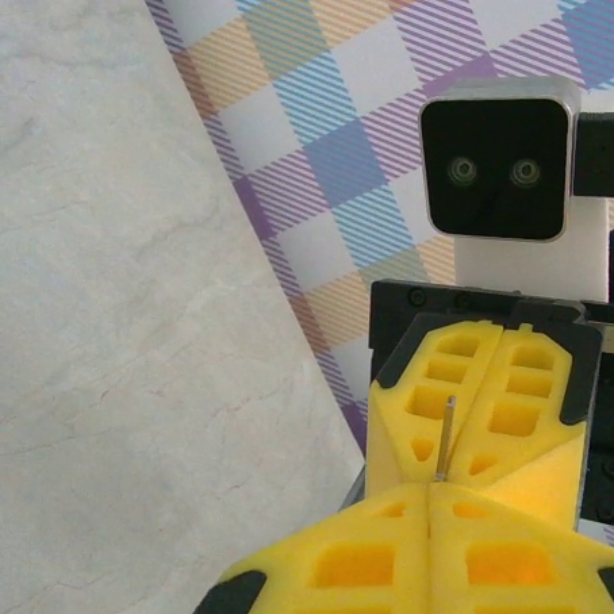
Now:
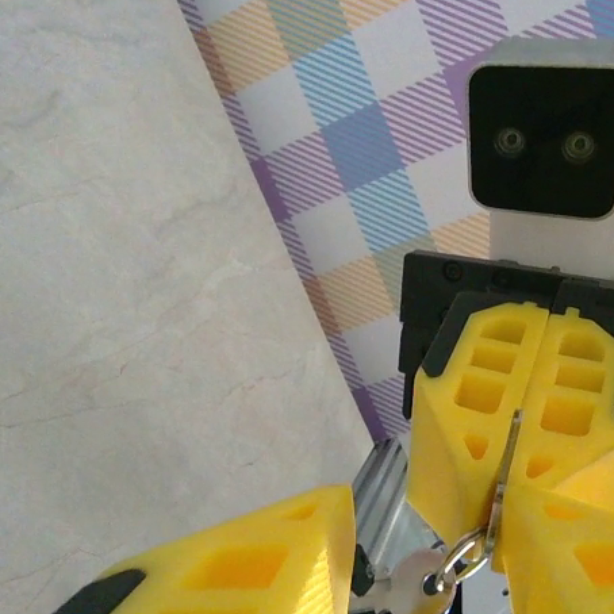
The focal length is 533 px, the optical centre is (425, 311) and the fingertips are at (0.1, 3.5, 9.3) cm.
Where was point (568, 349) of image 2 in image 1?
[519, 360]
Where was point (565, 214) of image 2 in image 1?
[519, 237]
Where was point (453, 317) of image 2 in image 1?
[411, 335]
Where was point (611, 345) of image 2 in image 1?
[561, 355]
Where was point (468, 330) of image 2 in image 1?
[424, 346]
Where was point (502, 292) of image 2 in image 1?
[461, 313]
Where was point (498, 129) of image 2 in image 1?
[451, 159]
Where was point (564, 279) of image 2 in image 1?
[521, 299]
